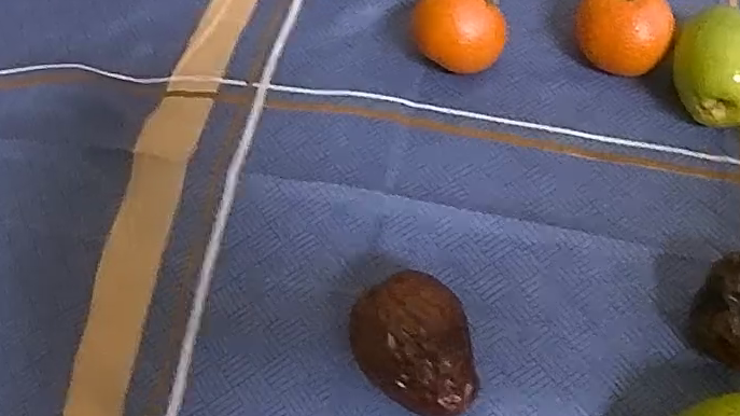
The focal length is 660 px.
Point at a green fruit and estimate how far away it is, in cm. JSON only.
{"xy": [718, 50], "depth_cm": 21.2}
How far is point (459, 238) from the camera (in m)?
0.22
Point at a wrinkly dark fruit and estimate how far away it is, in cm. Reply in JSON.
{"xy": [408, 322], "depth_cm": 18.1}
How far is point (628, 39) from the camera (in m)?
0.23
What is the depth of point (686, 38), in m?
0.22
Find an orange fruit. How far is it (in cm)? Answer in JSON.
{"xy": [624, 26], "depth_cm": 22.6}
